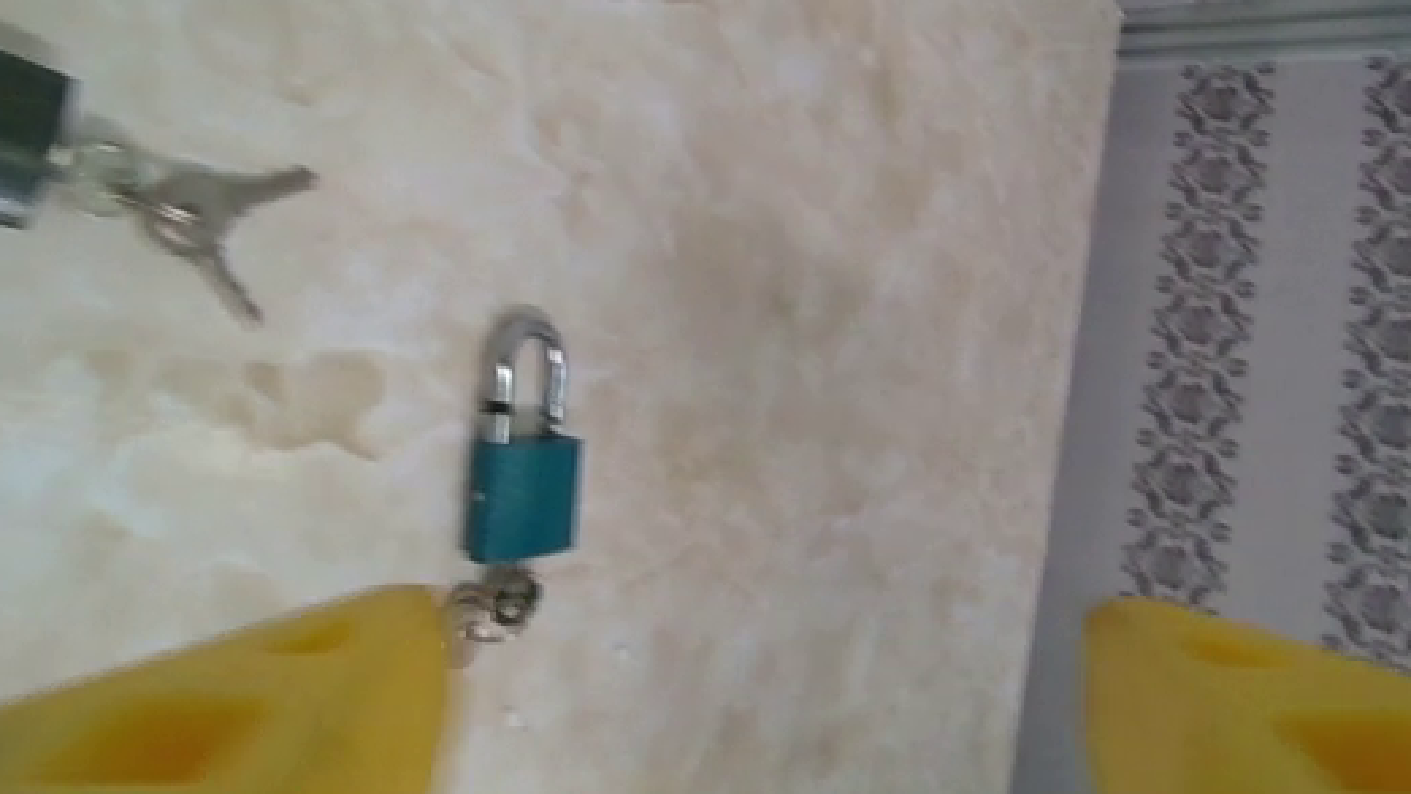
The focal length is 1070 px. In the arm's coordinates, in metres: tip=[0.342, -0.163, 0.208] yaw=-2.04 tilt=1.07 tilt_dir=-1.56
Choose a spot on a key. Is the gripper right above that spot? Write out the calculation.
Key: at (190, 210)
Spot straight below the gripper: left of the picture
Gap right in the picture: about 0.057 m
Gap up in the picture: about 0.039 m
Picture right, in the arm's axes = (cos(yaw), sin(yaw)) = (cos(-2.04), sin(-2.04)) = (-0.452, -0.892)
Picture up, in the arm's axes = (-sin(yaw), cos(yaw)) = (0.892, -0.452)
Move = gap right * picture right + gap up * picture up = 0.057 * (-0.452, -0.892) + 0.039 * (0.892, -0.452) = (0.009, -0.068) m
Goal = tip + move = (0.342, -0.163) + (0.009, -0.068) = (0.351, -0.231) m
Length of the move = sqrt(0.009^2 + (-0.068)^2) = 0.069 m
Lined up (within 0.02 m)? 0.069 >= 0.02, so no
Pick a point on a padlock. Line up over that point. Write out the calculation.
Padlock: at (521, 508)
Spot straight below the gripper: left of the picture
Gap right in the picture: about 0.148 m
Gap up in the picture: about -0.048 m
Picture right, in the arm's axes = (cos(yaw), sin(yaw)) = (cos(-2.04), sin(-2.04)) = (-0.452, -0.892)
Picture up, in the arm's axes = (-sin(yaw), cos(yaw)) = (0.892, -0.452)
Move = gap right * picture right + gap up * picture up = 0.148 * (-0.452, -0.892) + (-0.048) * (0.892, -0.452) = (-0.110, -0.110) m
Goal = tip + move = (0.342, -0.163) + (-0.110, -0.110) = (0.232, -0.273) m
Length of the move = sqrt((-0.110)^2 + (-0.110)^2) = 0.156 m
Already lined up (within 0.02 m)? 0.156 >= 0.02, so no
